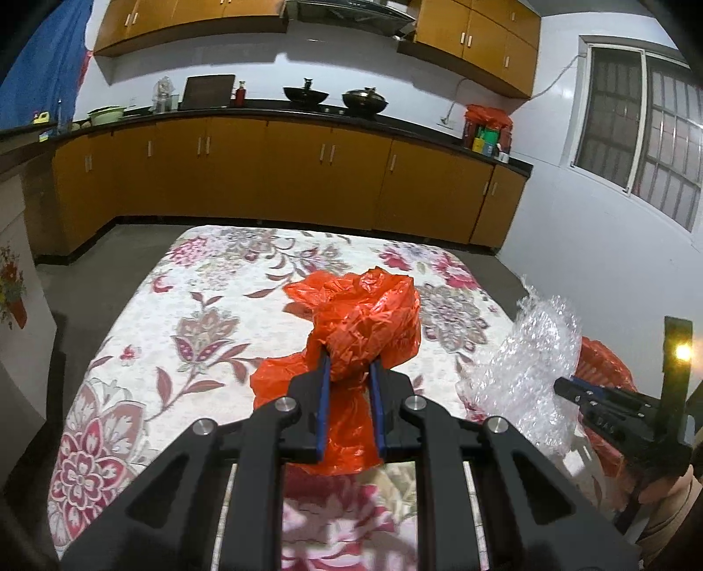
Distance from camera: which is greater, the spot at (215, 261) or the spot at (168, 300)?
The spot at (215, 261).

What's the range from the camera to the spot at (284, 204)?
Its depth is about 1.57 m.

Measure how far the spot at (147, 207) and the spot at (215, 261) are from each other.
Best guess: 1.60 m.

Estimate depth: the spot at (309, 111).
The camera is 1.39 m from the spot at (309, 111).

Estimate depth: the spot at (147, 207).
I'd estimate 1.36 m.

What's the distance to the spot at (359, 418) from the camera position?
The camera is 0.11 m from the spot at (359, 418).

